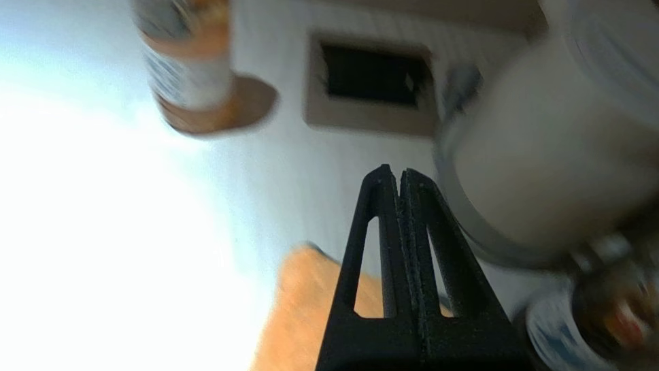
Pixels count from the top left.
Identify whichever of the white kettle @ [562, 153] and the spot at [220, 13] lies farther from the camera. the spot at [220, 13]
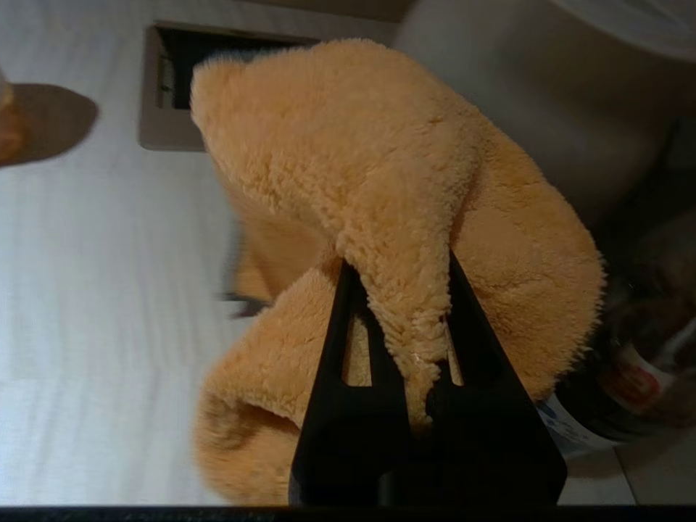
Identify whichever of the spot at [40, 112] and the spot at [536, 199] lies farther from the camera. the spot at [40, 112]
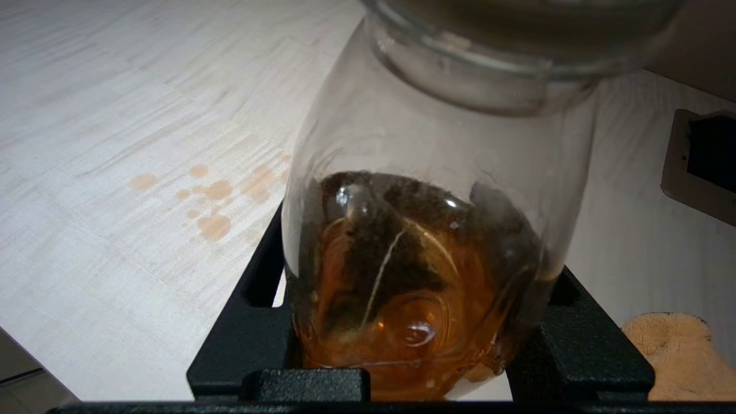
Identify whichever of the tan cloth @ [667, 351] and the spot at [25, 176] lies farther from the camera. the spot at [25, 176]
